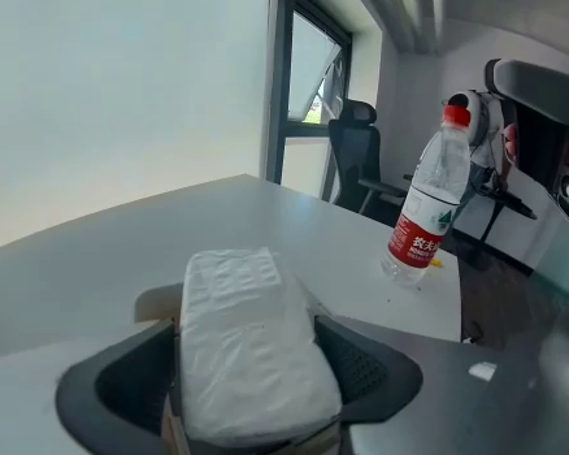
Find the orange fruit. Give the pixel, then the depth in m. I can't tell, because I don't see any orange fruit.
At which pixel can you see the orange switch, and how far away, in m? I'd need a view that shows the orange switch, and this one doesn't.
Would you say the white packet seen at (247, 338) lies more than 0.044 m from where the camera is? yes
